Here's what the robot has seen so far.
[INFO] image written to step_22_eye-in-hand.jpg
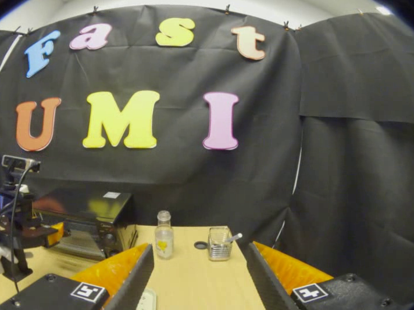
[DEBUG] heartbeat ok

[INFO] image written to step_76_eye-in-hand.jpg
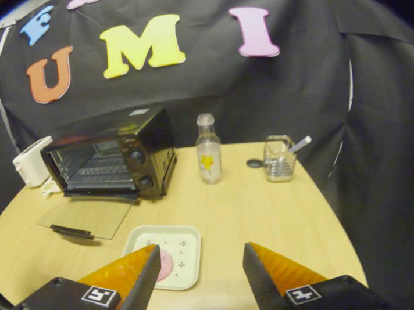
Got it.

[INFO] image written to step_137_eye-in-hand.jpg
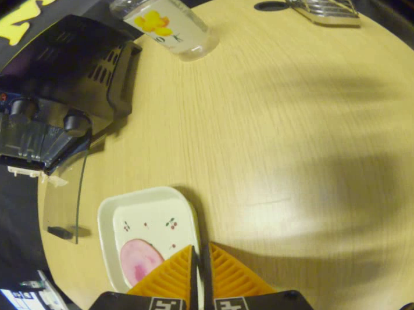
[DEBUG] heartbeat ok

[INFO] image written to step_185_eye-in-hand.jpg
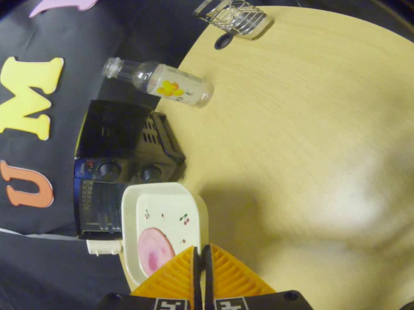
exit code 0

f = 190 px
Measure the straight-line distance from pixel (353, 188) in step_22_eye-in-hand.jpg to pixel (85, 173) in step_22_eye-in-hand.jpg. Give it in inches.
45.1
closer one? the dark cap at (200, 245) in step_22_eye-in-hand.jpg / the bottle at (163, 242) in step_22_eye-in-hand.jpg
bottle
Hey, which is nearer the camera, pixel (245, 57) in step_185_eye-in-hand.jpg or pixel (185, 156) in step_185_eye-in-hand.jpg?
pixel (245, 57) in step_185_eye-in-hand.jpg
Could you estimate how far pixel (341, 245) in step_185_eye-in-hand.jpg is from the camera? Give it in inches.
4.7
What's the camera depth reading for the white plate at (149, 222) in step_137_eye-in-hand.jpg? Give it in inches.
6.5
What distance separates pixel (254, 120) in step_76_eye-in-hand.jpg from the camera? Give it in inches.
28.4
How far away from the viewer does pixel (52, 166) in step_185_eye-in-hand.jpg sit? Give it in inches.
21.0
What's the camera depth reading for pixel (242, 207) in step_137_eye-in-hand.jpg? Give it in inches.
5.1
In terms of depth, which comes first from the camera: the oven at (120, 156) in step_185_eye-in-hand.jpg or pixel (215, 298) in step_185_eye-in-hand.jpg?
pixel (215, 298) in step_185_eye-in-hand.jpg
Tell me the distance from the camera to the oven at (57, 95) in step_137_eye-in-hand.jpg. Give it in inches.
5.6
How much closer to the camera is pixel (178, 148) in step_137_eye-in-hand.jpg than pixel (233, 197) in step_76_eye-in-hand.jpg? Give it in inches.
10.0
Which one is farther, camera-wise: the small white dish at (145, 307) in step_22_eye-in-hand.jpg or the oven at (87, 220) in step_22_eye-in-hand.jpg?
oven
